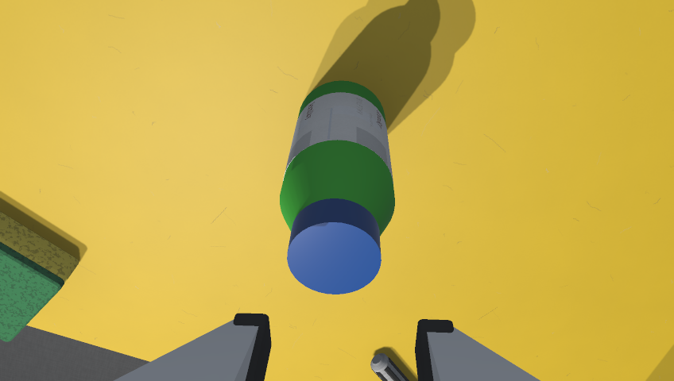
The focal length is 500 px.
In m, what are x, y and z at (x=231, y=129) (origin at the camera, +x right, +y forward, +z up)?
(-0.053, 0.249, 0.030)

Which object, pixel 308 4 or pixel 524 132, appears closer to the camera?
pixel 308 4

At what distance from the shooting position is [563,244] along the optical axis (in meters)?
0.28

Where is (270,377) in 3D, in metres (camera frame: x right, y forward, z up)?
(-0.047, 0.354, -0.133)

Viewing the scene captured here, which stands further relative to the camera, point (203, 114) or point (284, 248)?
point (284, 248)

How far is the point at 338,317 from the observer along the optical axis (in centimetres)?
31.9

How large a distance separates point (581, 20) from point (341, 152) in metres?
0.13

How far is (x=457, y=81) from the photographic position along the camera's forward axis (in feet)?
0.76

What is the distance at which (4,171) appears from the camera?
0.875 ft

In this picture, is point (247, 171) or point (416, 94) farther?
point (247, 171)

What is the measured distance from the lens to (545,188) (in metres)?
0.26

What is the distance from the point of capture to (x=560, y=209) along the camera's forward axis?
0.27 m

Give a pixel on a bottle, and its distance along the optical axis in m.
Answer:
(338, 189), 0.164 m

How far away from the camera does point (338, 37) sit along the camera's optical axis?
0.730ft

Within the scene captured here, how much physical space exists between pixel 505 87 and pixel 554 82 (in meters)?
0.02

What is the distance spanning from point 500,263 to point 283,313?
13.8cm

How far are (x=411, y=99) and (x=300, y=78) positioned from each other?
0.177 ft

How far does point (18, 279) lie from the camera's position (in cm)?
27.5
